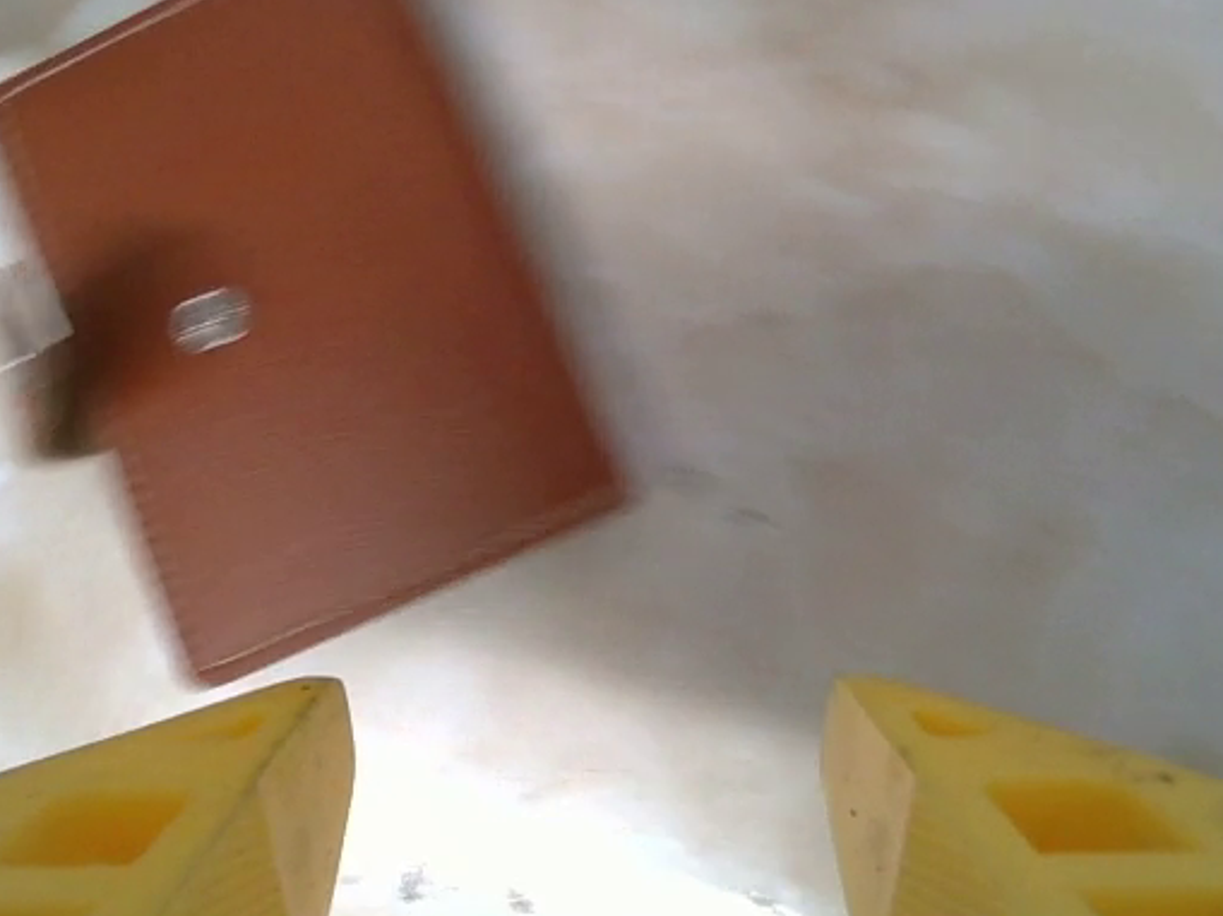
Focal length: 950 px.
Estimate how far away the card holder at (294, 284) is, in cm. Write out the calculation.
Actual span ≈ 10.4 cm
Edge pixels: (137, 14), (395, 607)
Apparent span = √((395 − 137)² + (607 − 14)²) = 647 px
Distance = focal length × actual span ÷ apparent span = 950 × 10.4 ÷ 647 = 15.3 cm
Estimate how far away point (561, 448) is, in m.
0.139
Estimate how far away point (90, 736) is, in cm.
16.3
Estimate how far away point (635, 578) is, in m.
0.149
